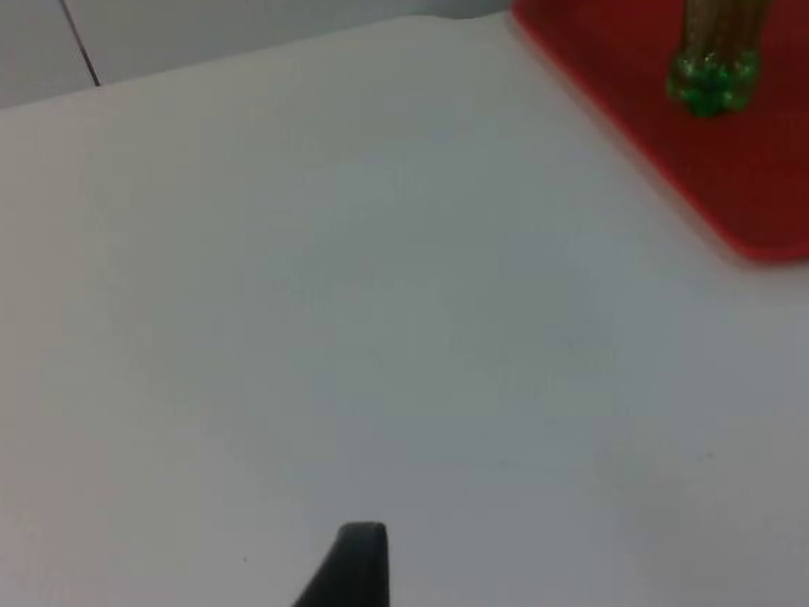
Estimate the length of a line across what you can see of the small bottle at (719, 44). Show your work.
Physical size ≈ 5.4 cm
Edges: (680, 38), (760, 52)
Apparent size = √((760 − 680)² + (52 − 38)²) = 81 px
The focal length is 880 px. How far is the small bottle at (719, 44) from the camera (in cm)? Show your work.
Depth = focal length × physical size / apparent size = 880 × 5.4 / 81 = 58.7 cm
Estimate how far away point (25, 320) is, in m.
0.559
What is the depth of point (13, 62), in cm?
68.6
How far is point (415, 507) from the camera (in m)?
0.448
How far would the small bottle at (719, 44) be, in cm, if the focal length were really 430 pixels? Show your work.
Depth = focal length × physical size / apparent size = 430 × 5.4 / 81 = 28.7 cm
